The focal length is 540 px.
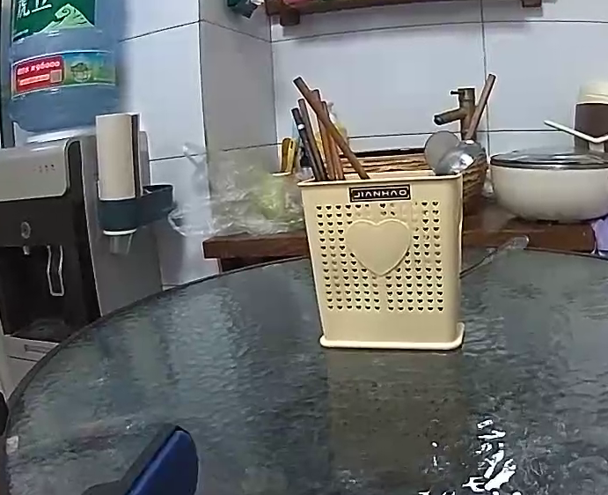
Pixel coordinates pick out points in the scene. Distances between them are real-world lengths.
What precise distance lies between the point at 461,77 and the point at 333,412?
1.18m

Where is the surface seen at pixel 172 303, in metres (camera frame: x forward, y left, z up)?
(0.723, 0.181, -0.074)

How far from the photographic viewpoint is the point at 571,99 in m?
1.26

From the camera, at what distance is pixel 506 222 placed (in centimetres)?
100.7

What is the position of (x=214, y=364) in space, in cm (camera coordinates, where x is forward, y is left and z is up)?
(50.5, 8.8, -10.9)

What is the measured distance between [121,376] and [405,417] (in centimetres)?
27.9

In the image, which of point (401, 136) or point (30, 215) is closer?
point (30, 215)

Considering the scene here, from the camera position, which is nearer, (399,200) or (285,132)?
(399,200)

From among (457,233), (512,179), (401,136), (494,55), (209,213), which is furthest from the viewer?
(401,136)

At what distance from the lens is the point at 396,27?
4.507 feet

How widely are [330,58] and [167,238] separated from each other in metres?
0.66

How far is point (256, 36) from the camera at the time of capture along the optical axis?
55.42 inches

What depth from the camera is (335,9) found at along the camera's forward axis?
1.39 meters

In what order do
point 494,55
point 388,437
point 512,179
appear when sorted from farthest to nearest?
point 494,55
point 512,179
point 388,437

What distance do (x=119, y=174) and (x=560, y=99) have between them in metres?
1.09

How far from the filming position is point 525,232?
3.044ft

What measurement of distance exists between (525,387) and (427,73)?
3.794 feet

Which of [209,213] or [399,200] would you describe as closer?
[399,200]

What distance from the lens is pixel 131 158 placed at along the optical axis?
102.4 centimetres

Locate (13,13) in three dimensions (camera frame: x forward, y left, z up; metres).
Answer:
(1.006, 0.673, 0.511)

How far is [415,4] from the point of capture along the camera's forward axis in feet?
4.41

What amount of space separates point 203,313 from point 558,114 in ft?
3.57

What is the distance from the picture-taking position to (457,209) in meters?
0.44
